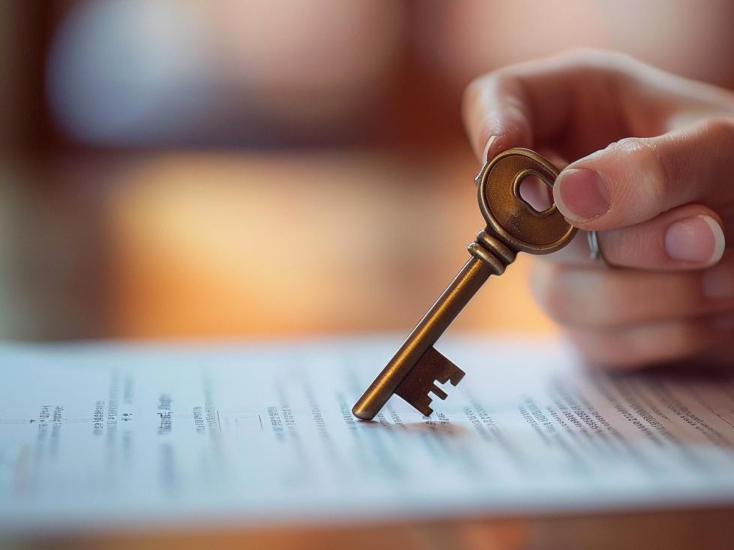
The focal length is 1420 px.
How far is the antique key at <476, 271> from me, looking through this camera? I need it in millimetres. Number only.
316
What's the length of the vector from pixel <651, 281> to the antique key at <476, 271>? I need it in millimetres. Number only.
62
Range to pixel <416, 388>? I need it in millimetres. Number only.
319
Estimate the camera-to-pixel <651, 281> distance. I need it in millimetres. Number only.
361
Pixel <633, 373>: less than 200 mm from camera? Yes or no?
No
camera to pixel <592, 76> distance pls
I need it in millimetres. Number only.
407
